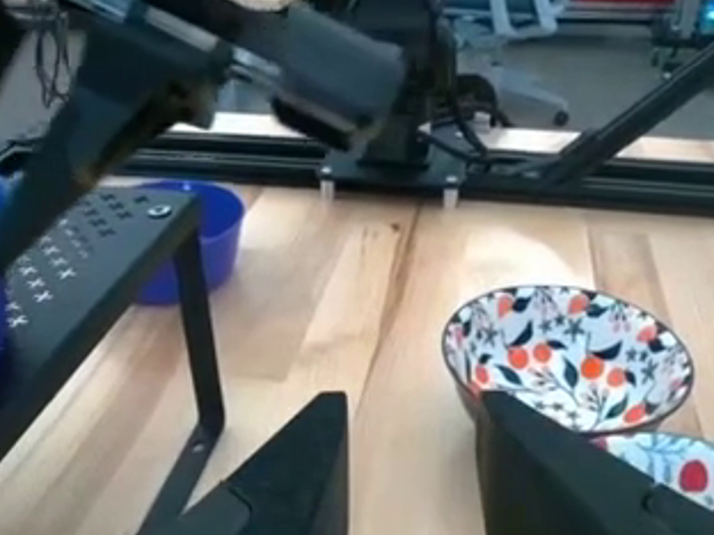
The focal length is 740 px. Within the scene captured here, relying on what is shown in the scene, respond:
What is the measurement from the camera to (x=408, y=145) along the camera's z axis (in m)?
0.653

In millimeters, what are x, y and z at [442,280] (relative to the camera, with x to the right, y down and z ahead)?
(62, 10, 541)

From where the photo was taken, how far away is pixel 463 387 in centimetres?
35.3

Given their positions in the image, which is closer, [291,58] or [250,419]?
[291,58]

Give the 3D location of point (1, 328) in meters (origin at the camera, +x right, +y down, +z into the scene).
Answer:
(-0.112, 0.019, 0.231)

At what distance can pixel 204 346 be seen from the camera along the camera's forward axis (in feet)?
1.237

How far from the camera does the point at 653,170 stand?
673mm

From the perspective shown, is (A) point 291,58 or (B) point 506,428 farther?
(A) point 291,58

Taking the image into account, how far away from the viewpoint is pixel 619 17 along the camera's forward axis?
4.339 meters

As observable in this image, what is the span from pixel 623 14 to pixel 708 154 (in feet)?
13.122

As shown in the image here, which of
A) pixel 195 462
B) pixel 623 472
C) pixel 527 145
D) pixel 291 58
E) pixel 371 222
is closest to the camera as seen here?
pixel 623 472

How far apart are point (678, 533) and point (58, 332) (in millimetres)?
220

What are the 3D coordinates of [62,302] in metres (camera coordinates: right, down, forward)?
(-0.104, 0.013, 0.259)

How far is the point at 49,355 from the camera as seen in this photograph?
0.232m

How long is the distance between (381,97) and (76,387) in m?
0.323

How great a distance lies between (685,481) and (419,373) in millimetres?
171

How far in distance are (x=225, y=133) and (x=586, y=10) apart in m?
4.108

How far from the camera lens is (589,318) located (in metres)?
0.417

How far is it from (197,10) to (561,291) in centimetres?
28.5

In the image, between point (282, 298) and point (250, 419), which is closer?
point (250, 419)

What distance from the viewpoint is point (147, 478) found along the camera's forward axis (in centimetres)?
37.1

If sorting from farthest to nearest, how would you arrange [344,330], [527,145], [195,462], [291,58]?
[527,145] > [344,330] > [195,462] > [291,58]

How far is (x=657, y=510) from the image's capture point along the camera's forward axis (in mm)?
67
